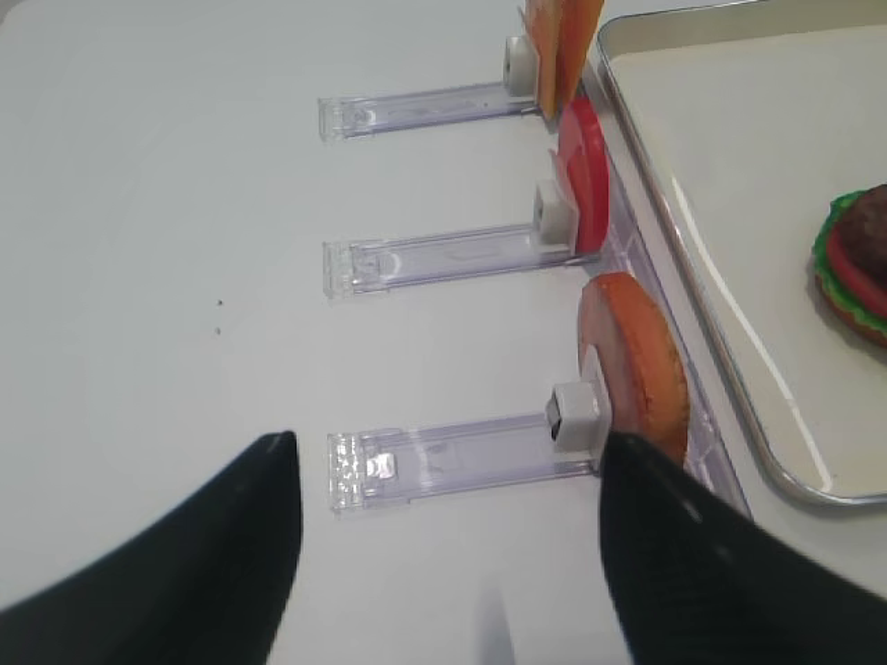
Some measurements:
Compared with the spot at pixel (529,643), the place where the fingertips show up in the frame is higher.
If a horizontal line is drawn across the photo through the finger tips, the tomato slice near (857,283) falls above it.
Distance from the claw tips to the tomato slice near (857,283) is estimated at 29 centimetres.
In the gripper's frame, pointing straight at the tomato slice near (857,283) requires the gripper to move down.
